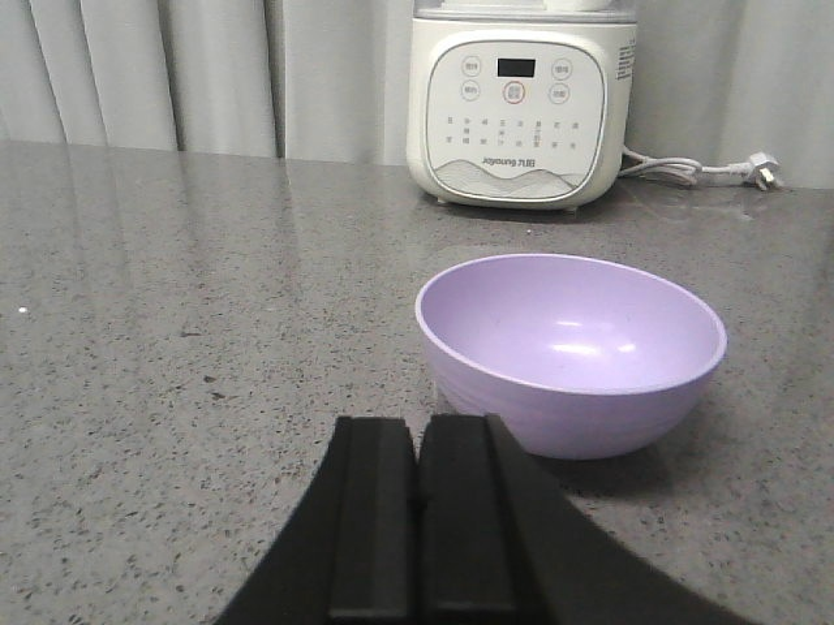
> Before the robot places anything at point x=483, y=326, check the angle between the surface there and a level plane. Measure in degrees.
58 deg
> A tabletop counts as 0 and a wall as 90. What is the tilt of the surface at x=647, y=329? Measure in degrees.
59 deg
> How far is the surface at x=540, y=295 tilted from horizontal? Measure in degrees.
56 deg
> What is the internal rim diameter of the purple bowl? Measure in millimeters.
126 millimetres
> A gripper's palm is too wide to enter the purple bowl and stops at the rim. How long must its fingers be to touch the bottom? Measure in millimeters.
47 millimetres
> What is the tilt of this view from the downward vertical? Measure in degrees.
63 deg
